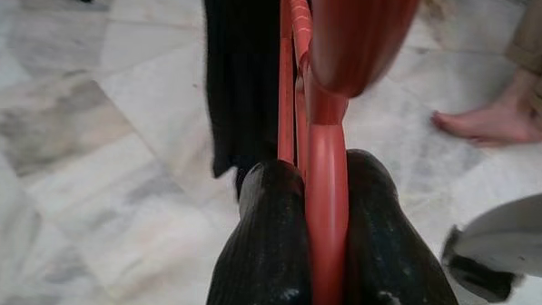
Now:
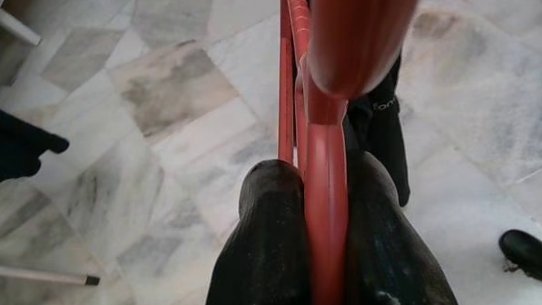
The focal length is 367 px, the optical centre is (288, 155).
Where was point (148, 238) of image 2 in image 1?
[16, 298]
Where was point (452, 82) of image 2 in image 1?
[347, 121]
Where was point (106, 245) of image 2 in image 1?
out of view
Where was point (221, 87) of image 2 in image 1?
[115, 122]
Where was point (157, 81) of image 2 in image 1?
[37, 113]
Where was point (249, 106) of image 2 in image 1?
[145, 143]
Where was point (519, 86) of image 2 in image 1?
[403, 127]
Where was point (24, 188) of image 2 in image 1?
out of view
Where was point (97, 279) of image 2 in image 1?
out of view
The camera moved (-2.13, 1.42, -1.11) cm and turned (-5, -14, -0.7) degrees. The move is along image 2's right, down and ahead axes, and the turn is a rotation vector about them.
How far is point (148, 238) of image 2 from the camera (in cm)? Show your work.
Same point in image 1: (16, 298)
Lens distortion: small
Corrected for the turn = (16, 298) rotated by (5, 14, 0.7) degrees = (139, 244)
Disparity in x = 139 - 148 = -9 px, too small to triangulate
Depth by eye ~ 96.0 cm
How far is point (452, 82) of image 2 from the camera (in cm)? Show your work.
Same point in image 1: (347, 121)
Lens distortion: small
Corrected for the turn = (347, 121) rotated by (5, 14, 0.7) degrees = (447, 86)
Disparity in x = 447 - 452 = -5 px, too small to triangulate
Depth by eye ~ 93.9 cm
